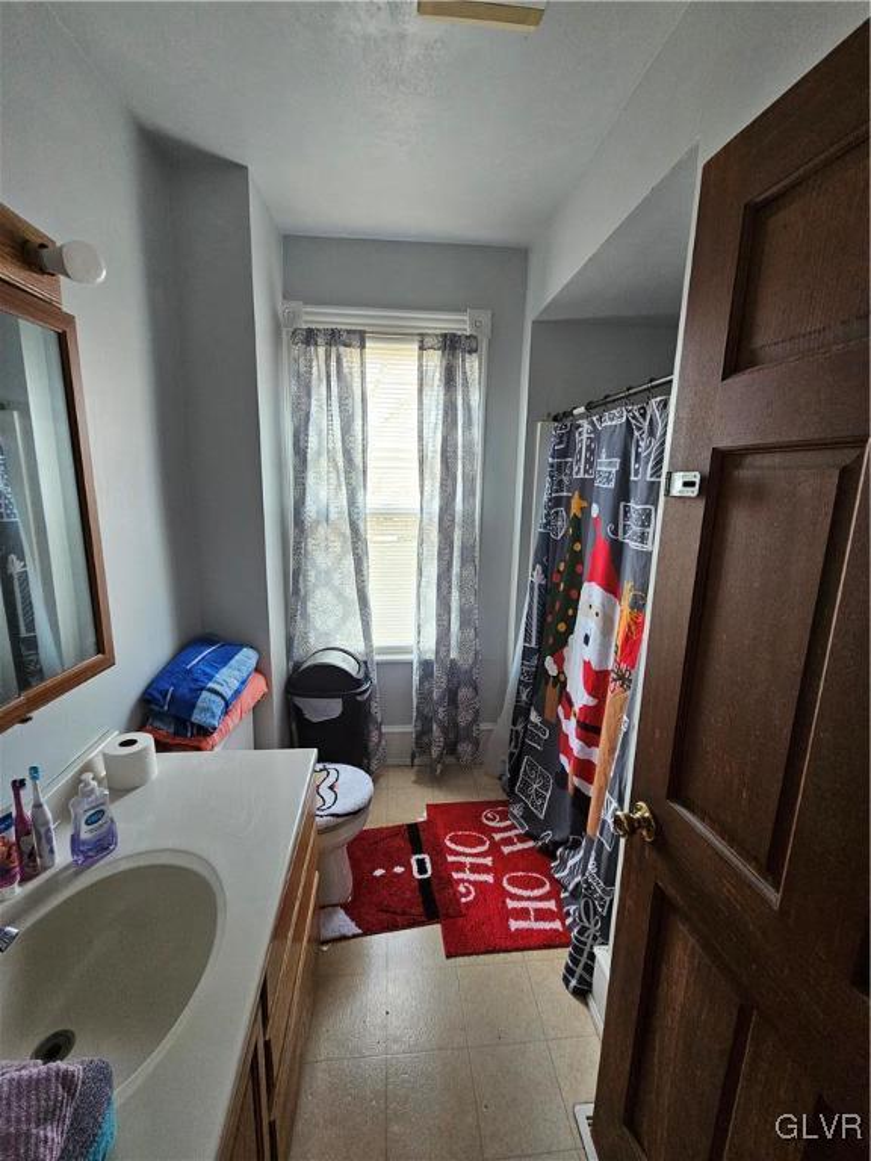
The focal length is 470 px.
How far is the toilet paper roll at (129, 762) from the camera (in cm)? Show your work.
Edges: (130, 731), (130, 791)
True size across the view ≈ 14.8 cm
Apparent size = 791 − 731 = 60 px
Depth = focal length × true size ÷ apparent size = 470 × 14.8 ÷ 60 = 115.9 cm
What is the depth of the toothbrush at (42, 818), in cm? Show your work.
Edges: (34, 765), (49, 869)
True size across the view ≈ 20.3 cm
Apparent size = √((49 − 34)² + (869 − 765)²) = 105 px
Depth = focal length × true size ÷ apparent size = 470 × 20.3 ÷ 105 = 90.9 cm
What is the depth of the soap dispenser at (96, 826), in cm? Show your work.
Edges: (89, 772), (89, 867)
True size across the view ≈ 18.7 cm
Apparent size = 867 − 772 = 95 px
Depth = focal length × true size ÷ apparent size = 470 × 18.7 ÷ 95 = 92.5 cm
